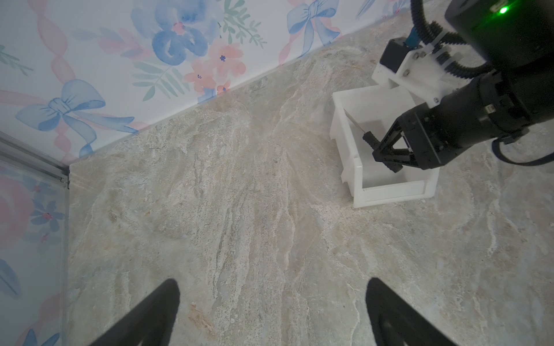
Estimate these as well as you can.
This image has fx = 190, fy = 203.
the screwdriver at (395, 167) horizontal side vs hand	Right
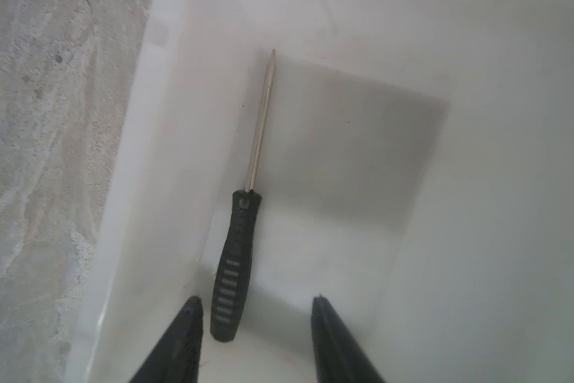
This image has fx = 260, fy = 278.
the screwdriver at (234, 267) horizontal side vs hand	Left
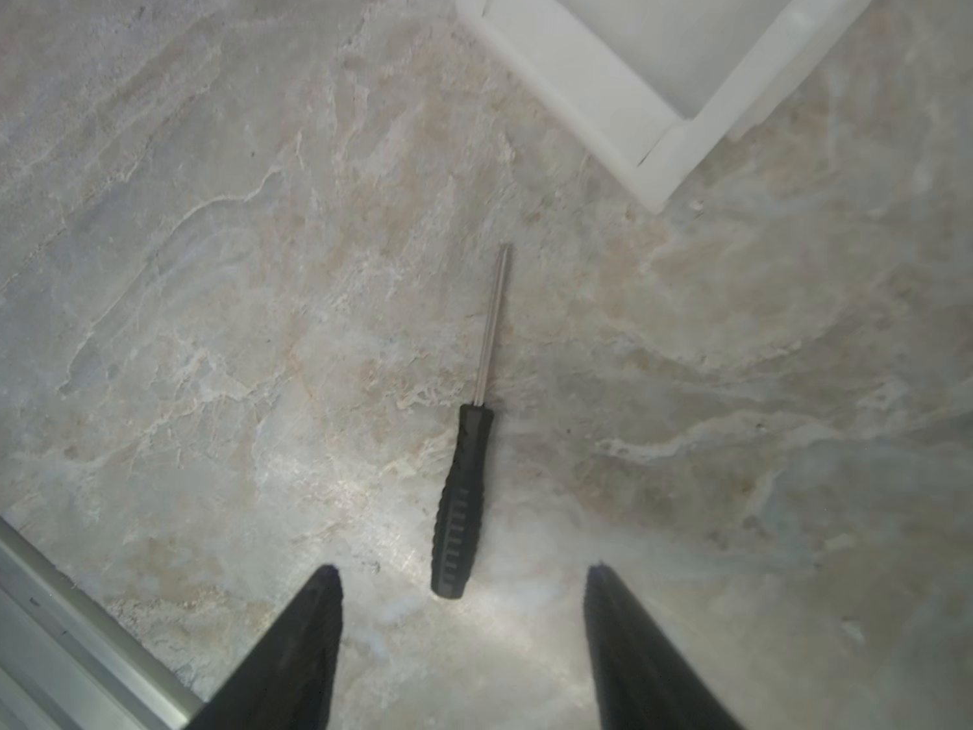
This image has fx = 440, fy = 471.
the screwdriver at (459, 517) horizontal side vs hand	Left
